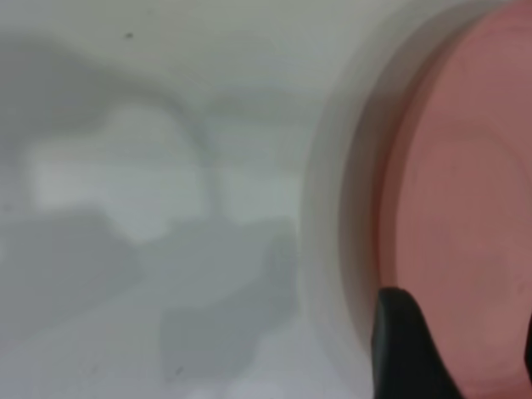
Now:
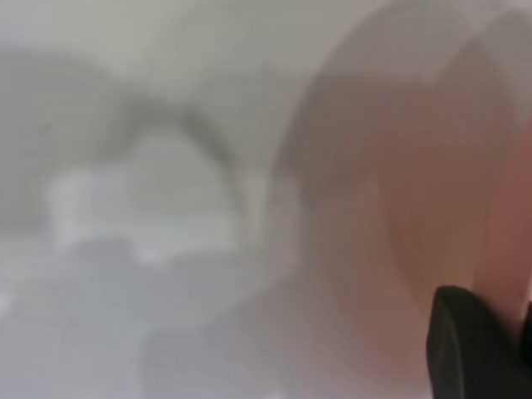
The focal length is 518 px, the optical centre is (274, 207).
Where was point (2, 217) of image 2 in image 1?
[202, 121]
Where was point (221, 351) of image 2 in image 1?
[327, 250]
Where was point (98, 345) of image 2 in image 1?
[249, 227]
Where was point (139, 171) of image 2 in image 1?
[288, 102]
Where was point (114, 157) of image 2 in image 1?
[274, 89]
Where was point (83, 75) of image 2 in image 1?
[262, 26]
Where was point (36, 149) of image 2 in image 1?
[228, 75]
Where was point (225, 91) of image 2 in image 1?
[350, 50]
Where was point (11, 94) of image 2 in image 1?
[217, 33]
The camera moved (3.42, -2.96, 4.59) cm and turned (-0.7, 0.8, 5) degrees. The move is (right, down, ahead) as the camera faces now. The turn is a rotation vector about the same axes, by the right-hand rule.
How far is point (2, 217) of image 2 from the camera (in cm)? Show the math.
Same point in image 1: (202, 121)
Lens distortion: small
Corrected for the turn = (202, 121) rotated by (0.7, -0.8, -5) degrees = (187, 121)
Parallax in x = 187 − 2 = 185 px
Pixels from centre = 187 − 274 = -87 px
Depth = (focal length × move right − pixels from centre × move ahead) ÷ parallax = (518 × 3.42 − (-87) × 4.59) ÷ 185 = (1771.56 − (-399.33)) ÷ 185 = 2170.89 ÷ 185 = 11.7 cm
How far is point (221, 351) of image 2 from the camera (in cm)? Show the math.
Same point in image 1: (327, 250)
Lens distortion: small
Corrected for the turn = (327, 250) rotated by (0.7, -0.8, -5) degrees = (323, 239)
Parallax in y = 239 − 351 = -112 px
Pixels from centre = 239 − 207 = 32 px
Depth = (focal length × move down − pixels from centre × move ahead) ÷ parallax = (518 × (-2.96) − 32 × 4.59) ÷ (-112) = (-1533.28 − 146.88) ÷ (-112) = -1680.16 ÷ (-112) = 15.0 cm
